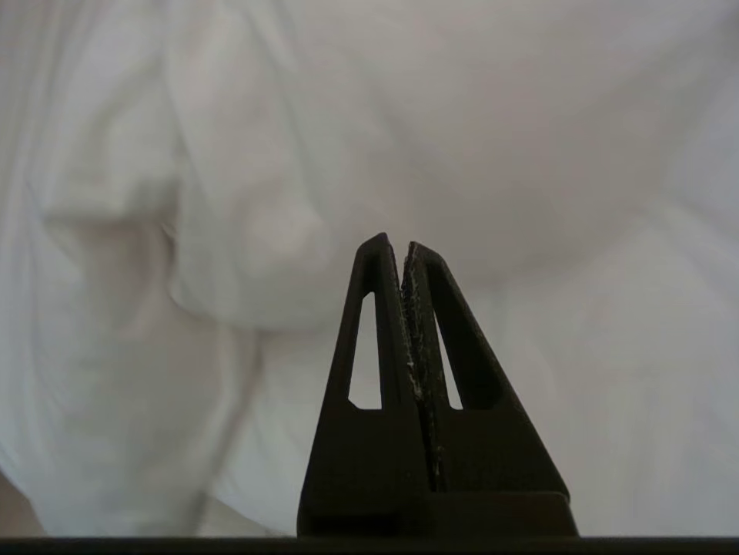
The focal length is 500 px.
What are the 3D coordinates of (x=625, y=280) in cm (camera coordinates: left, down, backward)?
(-16.7, 0.2, -32.5)

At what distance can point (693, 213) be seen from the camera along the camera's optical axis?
31.5 centimetres

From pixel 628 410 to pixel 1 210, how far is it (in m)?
0.799

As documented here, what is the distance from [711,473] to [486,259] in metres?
0.188

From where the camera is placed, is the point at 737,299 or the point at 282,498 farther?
the point at 282,498

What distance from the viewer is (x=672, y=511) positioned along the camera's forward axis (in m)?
0.282

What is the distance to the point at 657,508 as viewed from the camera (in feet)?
0.940

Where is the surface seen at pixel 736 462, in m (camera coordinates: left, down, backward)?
(-0.202, 0.102, -0.272)

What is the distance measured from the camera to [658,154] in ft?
1.095

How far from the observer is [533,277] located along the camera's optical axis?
35.4 centimetres

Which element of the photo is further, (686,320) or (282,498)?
(282,498)

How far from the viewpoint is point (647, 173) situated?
0.333m

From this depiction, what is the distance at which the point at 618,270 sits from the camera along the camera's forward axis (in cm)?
32.8

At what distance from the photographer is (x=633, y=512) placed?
29.2 cm

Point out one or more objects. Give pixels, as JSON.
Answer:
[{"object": "bunched duvet", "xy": [241, 231]}]

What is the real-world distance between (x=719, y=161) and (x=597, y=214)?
0.077 meters

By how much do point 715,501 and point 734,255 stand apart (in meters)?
0.142
